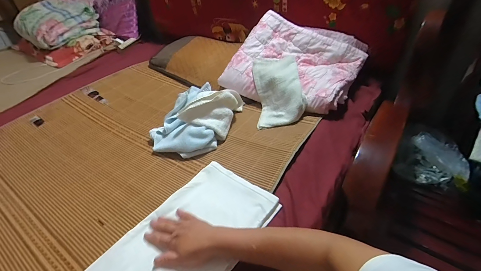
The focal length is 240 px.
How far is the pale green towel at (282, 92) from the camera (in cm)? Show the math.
Edge pixels: (275, 59), (283, 125)
Real size ≈ 23.5 cm
Size in pixels = √((283 − 275)² + (125 − 59)²) = 66 px
Depth = focal length × real size / size in pixels = 240 × 23.5 / 66 = 85.5 cm
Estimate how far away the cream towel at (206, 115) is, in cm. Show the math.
Edge pixels: (179, 111), (226, 136)
Real size ≈ 17.8 cm
Size in pixels = √((226 − 179)² + (136 − 111)²) = 53 px
Depth = focal length × real size / size in pixels = 240 × 17.8 / 53 = 80.6 cm
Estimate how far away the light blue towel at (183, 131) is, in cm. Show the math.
Edge pixels: (190, 87), (190, 157)
Real size ≈ 23.3 cm
Size in pixels = 157 − 87 = 70 px
Depth = focal length × real size / size in pixels = 240 × 23.3 / 70 = 79.9 cm
